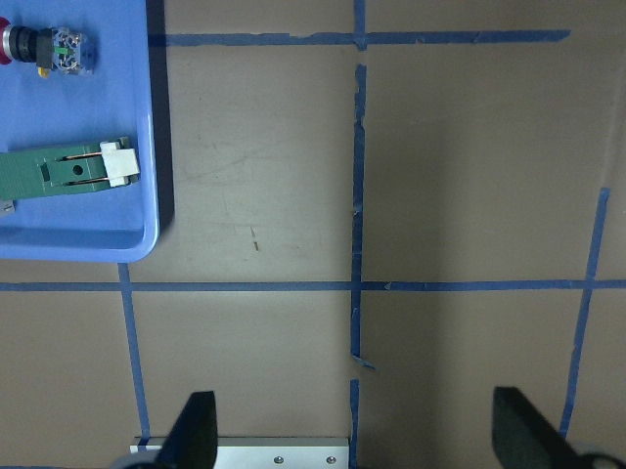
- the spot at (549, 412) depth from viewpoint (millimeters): 514
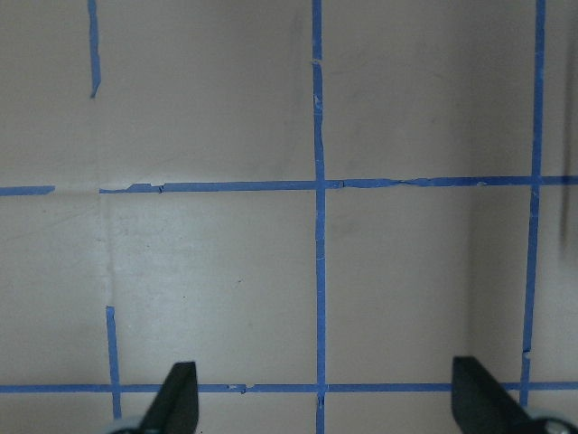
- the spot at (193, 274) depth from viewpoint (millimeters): 481
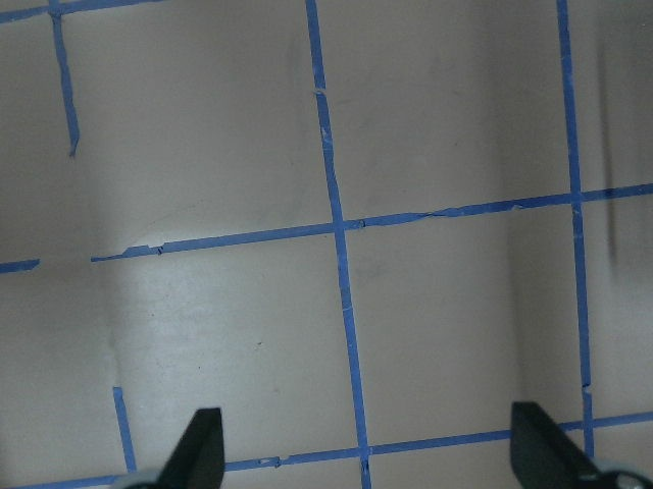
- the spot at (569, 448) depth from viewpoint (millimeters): 116
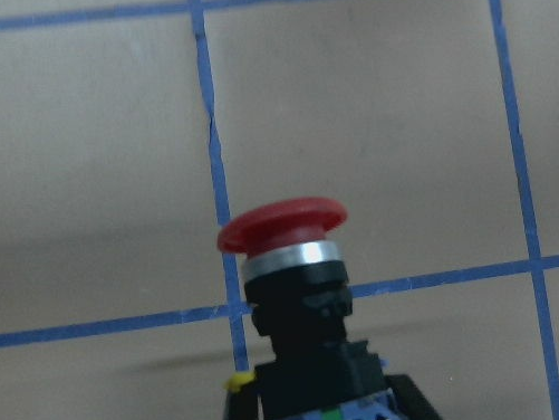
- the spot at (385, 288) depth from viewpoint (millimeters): 396
